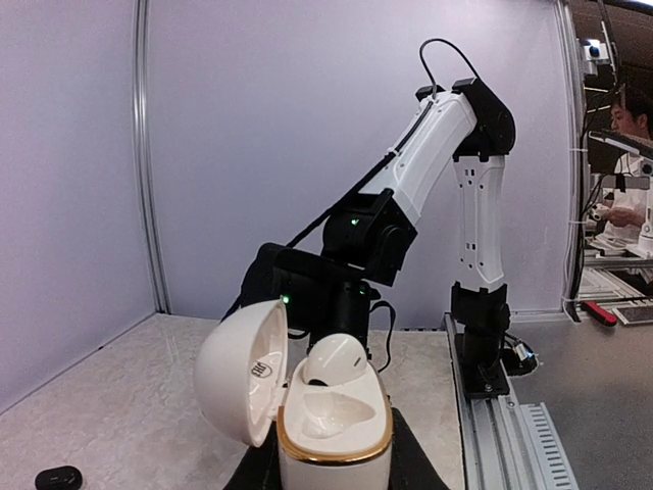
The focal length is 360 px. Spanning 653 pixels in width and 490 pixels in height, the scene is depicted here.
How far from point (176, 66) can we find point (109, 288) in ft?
1.86

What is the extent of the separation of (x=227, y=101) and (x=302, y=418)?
0.83 metres

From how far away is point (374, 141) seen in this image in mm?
721

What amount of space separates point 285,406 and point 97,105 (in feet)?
2.88

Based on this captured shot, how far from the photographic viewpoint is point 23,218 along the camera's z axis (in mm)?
509

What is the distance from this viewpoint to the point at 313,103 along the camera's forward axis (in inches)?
28.74

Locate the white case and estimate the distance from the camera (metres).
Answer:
(332, 434), 0.064 metres

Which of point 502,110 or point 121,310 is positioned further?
point 121,310

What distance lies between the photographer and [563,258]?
67.6cm

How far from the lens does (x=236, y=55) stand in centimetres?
74.1

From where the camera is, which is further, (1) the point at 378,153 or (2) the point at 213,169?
(2) the point at 213,169

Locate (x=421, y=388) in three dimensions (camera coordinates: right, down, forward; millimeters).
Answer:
(144, 218, 509)

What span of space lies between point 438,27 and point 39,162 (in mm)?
854

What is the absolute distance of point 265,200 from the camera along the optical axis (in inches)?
31.59

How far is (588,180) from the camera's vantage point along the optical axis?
611 millimetres

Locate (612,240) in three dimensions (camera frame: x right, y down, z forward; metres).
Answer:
(1.112, -0.020, 1.100)

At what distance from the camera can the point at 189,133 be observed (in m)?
0.81

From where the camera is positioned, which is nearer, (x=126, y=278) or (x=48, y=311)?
(x=48, y=311)
